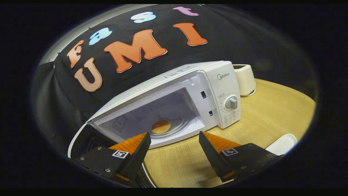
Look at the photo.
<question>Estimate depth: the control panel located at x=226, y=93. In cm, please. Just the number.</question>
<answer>18.6</answer>
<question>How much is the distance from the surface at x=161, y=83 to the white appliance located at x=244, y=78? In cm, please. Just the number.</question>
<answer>33.6</answer>
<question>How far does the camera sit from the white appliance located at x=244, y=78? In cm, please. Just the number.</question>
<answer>31.1</answer>
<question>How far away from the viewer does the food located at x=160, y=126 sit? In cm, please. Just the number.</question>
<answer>34.4</answer>
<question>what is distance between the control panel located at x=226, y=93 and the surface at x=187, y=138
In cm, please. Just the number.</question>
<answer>20.0</answer>
